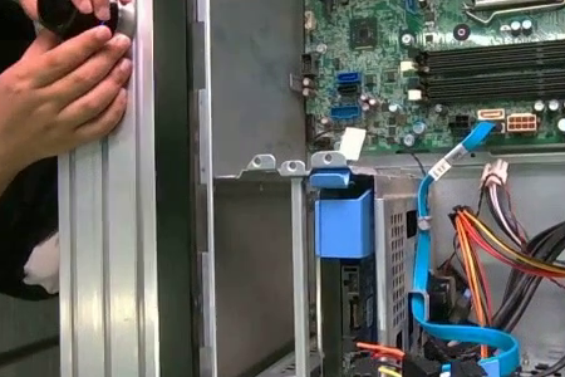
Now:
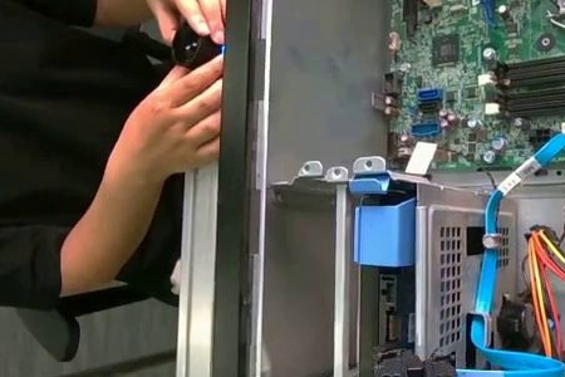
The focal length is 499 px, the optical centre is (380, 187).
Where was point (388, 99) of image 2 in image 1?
[306, 81]
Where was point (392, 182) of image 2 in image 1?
[352, 176]
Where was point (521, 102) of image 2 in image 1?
[440, 89]
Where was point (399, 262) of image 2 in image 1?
[363, 253]
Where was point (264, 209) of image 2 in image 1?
[211, 204]
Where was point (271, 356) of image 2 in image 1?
[218, 353]
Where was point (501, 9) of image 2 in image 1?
out of view
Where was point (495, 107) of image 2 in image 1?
[418, 93]
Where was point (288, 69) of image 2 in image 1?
[214, 51]
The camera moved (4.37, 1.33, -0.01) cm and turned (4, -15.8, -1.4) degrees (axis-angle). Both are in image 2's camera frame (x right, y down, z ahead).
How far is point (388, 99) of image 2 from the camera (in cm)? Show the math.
Match in image 1: (306, 81)
Lens distortion: small
Without the rotation = (306, 81) rotated by (-4, 15.8, 1.4) degrees = (447, 117)
Parallax in x = 447 - 388 = 59 px
Pixels from centre = 447 - 380 = 67 px
Depth = (focal length · move right - pixels from centre · move ahead) / parallax = (499 · 4.37 - 67 · (-0.01)) / 59 = (2180.63 - (-0.67)) / 59 = 2181.3 / 59 = 37.0 cm
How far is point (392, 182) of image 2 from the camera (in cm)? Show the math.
Match in image 1: (352, 176)
Lens distortion: small
Without the rotation = (352, 176) rotated by (-4, 15.8, 1.4) degrees = (491, 212)
Parallax in x = 491 - 392 = 99 px
Pixels from centre = 491 - 380 = 111 px
Depth = (focal length · move right - pixels from centre · move ahead) / parallax = (499 · 4.37 - 111 · (-0.01)) / 99 = (2180.63 - (-1.11)) / 99 = 2181.74 / 99 = 22.0 cm
